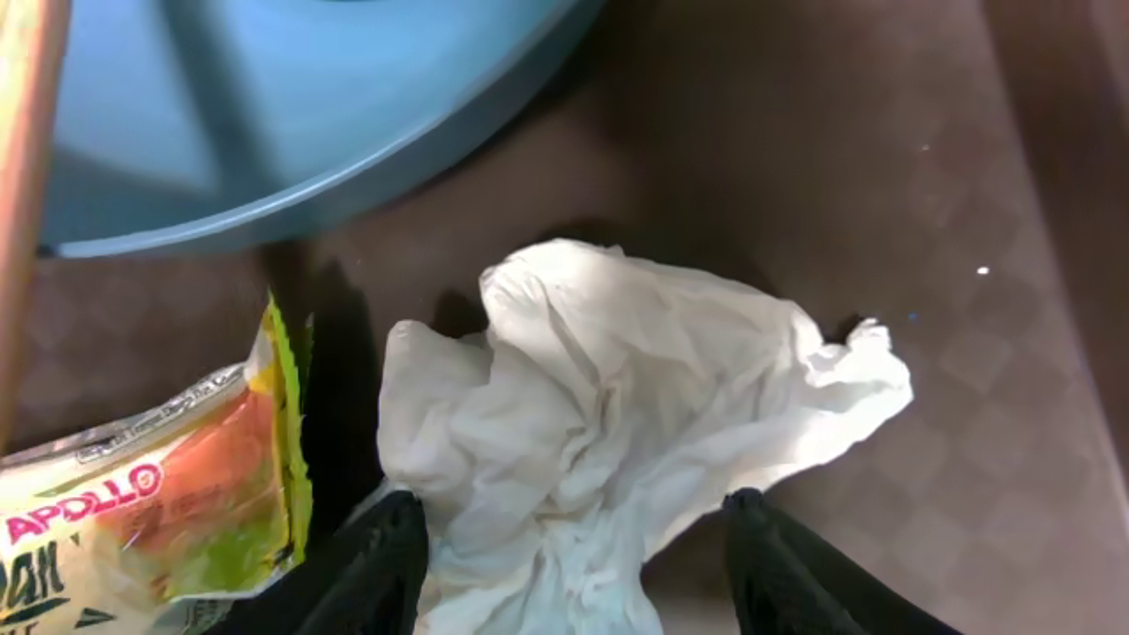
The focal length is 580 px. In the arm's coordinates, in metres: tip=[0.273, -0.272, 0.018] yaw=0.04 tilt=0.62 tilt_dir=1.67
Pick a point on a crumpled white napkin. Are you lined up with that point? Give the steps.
Crumpled white napkin: pixel (616, 415)
Going straight down, the gripper lands at: (564, 517)
Error right in the picture ≈ 0.009 m
Error up in the picture ≈ 0.018 m
Picture right, in the arm's axes = (cos(yaw), sin(yaw)) = (cos(0.04), sin(0.04)) = (0.999, 0.040)
Picture up, in the arm's axes = (-sin(yaw), cos(yaw)) = (-0.040, 0.999)
Move = error right × picture right + error up × picture up = 0.009 × (0.999, 0.040) + 0.018 × (-0.040, 0.999) = (0.008, 0.018) m
New position = tip + move = (0.273, -0.272) + (0.008, 0.018) = (0.281, -0.254) m
Distance to move = √(0.008² + 0.018²) = 0.01970 m
Lined up (within 0.02 m)? 0.01970 < 0.02, so yes
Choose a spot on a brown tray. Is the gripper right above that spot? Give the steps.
Brown tray: pixel (988, 265)
Going straight down, the gripper lands at: (564, 517)
Error right in the picture ≈ 0.088 m
Error up in the picture ≈ 0.050 m
Picture right, in the arm's axes = (cos(yaw), sin(yaw)) = (cos(0.04), sin(0.04)) = (0.999, 0.040)
Picture up, in the arm's axes = (-sin(yaw), cos(yaw)) = (-0.040, 0.999)
Move = error right × picture right + error up × picture up = 0.088 × (0.999, 0.040) + 0.050 × (-0.040, 0.999) = (0.086, 0.053) m
New position = tip + move = (0.273, -0.272) + (0.086, 0.053) = (0.359, -0.219) m
Distance to move = √(0.086² + 0.053²) = 0.101 m
Lined up (within 0.02 m)? 0.101 ≥ 0.02, so no
